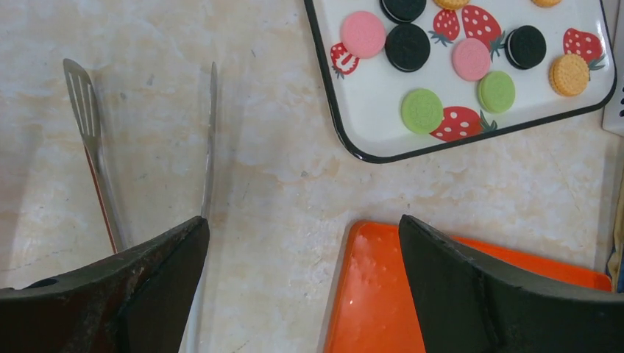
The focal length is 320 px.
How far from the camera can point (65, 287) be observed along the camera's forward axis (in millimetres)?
68

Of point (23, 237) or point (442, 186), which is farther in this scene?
point (442, 186)

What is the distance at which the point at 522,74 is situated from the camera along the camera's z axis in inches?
13.79

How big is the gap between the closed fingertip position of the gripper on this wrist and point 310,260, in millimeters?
156

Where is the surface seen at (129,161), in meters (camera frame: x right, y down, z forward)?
(-0.151, -0.014, 0.262)

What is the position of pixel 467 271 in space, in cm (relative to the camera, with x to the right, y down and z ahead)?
(4.2, 2.5, 8.6)

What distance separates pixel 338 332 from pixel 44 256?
25.4cm

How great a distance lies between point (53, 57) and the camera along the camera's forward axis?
0.250 metres

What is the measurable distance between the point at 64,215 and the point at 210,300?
0.444ft

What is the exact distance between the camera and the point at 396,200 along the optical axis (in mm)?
317

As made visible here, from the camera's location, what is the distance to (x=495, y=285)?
0.075 m

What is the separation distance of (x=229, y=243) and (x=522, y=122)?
0.334 meters

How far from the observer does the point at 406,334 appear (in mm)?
313

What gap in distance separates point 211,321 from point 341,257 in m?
0.128

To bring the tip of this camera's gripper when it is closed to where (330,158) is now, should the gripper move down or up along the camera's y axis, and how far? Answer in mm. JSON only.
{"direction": "up", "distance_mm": 39}

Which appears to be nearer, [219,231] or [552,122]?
[219,231]

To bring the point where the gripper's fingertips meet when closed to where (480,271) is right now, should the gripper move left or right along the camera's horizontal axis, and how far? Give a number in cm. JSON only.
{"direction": "right", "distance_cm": 4.9}

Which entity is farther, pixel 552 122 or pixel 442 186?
pixel 552 122

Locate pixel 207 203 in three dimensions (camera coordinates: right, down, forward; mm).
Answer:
(-91, 21, 276)

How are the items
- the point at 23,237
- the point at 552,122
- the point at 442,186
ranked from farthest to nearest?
the point at 552,122
the point at 442,186
the point at 23,237

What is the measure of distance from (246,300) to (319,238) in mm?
85

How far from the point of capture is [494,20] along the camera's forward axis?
0.346 meters

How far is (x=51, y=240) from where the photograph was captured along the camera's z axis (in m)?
0.247

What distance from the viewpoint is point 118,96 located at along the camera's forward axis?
0.856 feet

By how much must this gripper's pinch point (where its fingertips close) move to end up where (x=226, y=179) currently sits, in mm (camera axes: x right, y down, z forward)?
(-72, -20, 131)

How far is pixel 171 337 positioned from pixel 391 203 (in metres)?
0.245

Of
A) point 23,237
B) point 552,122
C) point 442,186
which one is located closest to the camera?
point 23,237
